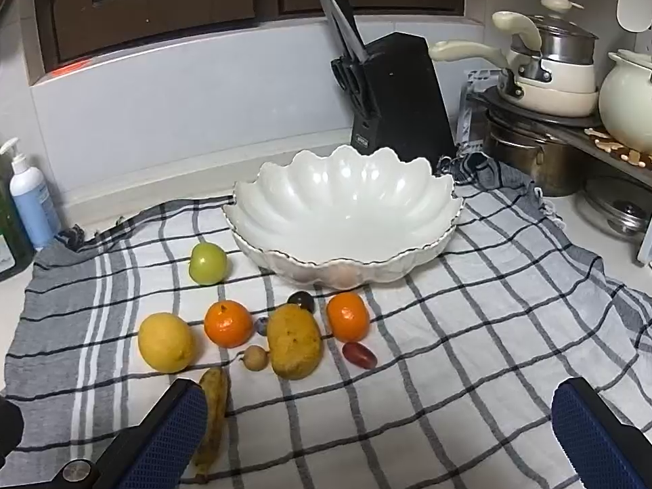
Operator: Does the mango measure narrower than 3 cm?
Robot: No.
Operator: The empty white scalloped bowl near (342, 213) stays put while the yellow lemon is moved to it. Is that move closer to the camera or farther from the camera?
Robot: Farther.
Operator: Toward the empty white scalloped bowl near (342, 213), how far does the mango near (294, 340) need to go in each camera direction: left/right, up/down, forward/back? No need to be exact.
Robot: 2 cm right / 13 cm up / 22 cm forward.
